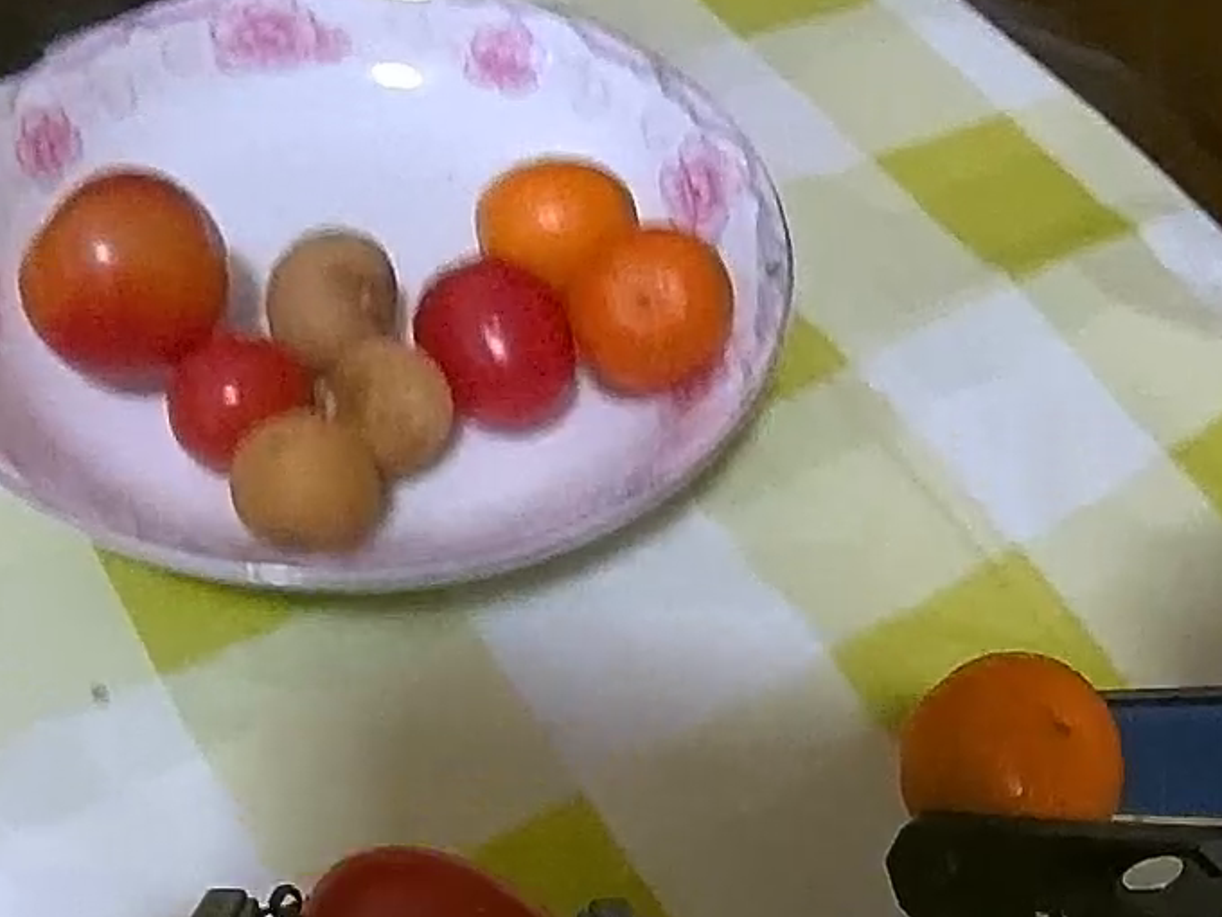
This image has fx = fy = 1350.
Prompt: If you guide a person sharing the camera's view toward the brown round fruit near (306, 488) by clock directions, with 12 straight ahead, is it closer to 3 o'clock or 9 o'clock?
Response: 9 o'clock

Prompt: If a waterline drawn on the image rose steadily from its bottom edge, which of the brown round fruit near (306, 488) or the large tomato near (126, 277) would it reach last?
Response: the large tomato

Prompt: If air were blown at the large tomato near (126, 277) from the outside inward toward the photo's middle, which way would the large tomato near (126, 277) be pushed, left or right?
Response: right

